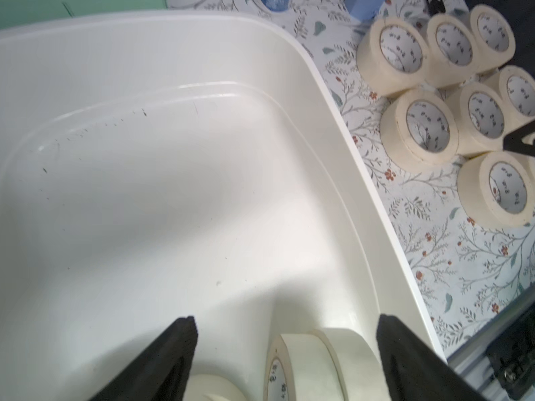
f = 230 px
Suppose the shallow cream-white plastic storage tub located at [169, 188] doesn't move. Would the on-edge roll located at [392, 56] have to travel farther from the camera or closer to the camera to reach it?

Closer.

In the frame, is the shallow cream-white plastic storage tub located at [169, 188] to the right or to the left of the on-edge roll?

Left.

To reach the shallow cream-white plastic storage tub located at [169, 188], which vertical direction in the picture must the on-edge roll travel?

Down.

